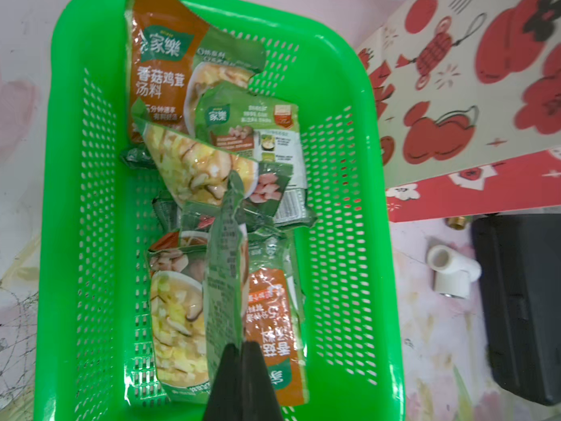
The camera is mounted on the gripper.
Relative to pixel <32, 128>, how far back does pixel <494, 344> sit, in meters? The depth of pixel <494, 344> exceeds that of pixel <32, 128> by 0.226 m.
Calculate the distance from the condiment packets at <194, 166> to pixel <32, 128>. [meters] The Euclidean distance from the condiment packets at <194, 166> to pixel <32, 128> measures 0.169 m.
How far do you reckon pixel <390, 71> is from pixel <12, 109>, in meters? As the crow flies, pixel <390, 71> to pixel <12, 109> is 0.382 m.
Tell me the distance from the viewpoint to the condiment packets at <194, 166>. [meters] The estimated depth of the condiment packets at <194, 166> from the camera is 0.196 m.
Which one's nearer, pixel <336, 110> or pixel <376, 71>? In the depth comparison of pixel <336, 110> and pixel <376, 71>, the closer one is pixel <336, 110>.
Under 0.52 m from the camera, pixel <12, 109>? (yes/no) Yes
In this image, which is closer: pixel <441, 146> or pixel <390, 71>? Comparing how far pixel <441, 146> and pixel <390, 71> are from the camera, the nearer is pixel <441, 146>.
